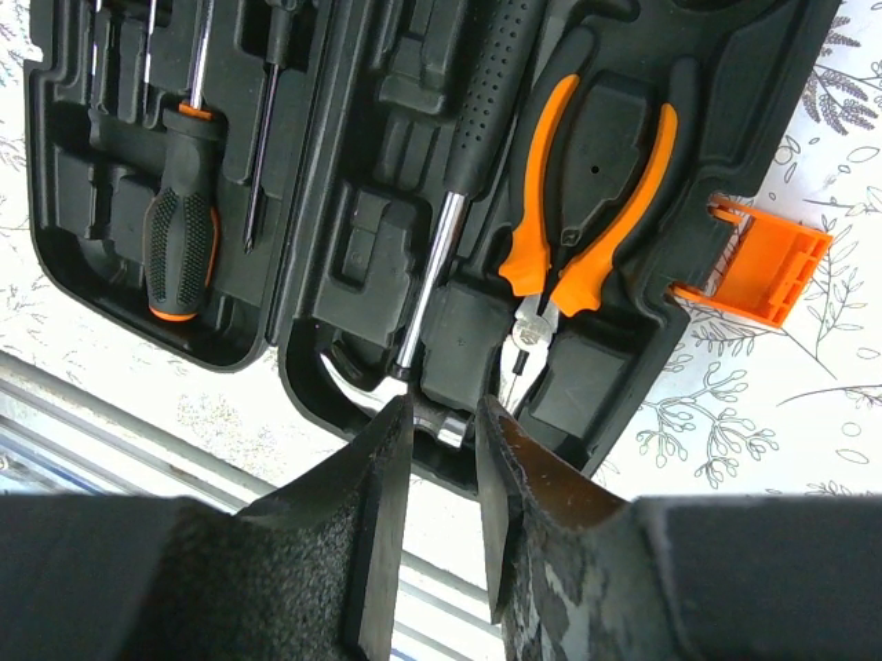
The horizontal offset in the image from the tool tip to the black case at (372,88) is 0.027 m to the left.
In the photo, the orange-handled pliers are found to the right of the gripper.
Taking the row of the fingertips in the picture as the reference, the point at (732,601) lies below it.
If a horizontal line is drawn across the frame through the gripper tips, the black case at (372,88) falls above it.
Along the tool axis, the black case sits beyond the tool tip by 0.120 m.
